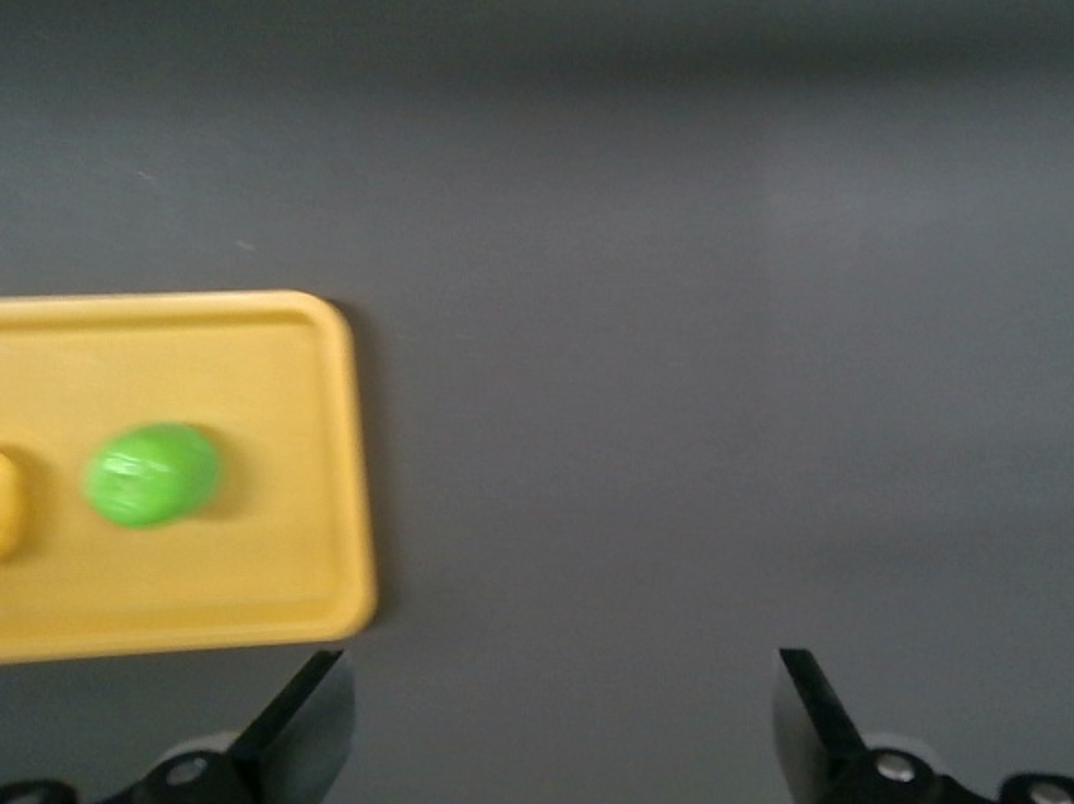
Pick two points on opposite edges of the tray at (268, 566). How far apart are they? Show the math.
Real size ≈ 27.1 cm
Edge pixels: (174, 295), (188, 648)
Apparent size = √((188 − 174)² + (648 − 295)²) = 353 px
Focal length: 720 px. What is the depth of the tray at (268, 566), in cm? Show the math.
Depth = focal length × real size ÷ apparent size = 720 × 27.1 ÷ 353 = 55.3 cm
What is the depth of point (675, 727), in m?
0.622
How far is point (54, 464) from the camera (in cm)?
54.0
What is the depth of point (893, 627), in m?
0.625
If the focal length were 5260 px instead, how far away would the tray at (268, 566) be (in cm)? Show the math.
Depth = focal length × real size ÷ apparent size = 5260 × 27.1 ÷ 353 = 403.8 cm
